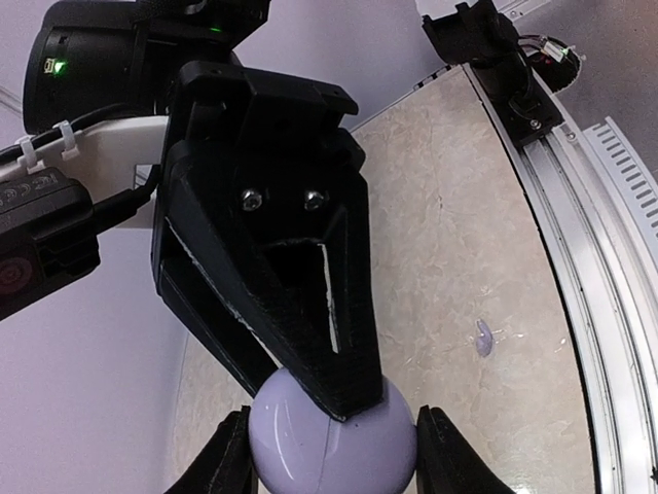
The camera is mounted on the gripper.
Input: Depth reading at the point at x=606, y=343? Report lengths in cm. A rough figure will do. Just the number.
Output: 23
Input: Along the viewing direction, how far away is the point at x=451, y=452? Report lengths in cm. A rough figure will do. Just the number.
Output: 7
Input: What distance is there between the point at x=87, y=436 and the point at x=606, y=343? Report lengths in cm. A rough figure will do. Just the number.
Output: 80
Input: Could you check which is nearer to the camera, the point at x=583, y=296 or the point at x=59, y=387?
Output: point at x=583, y=296
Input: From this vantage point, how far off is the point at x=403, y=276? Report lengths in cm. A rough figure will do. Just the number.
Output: 41
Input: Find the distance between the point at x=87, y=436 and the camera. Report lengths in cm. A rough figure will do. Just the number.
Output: 52
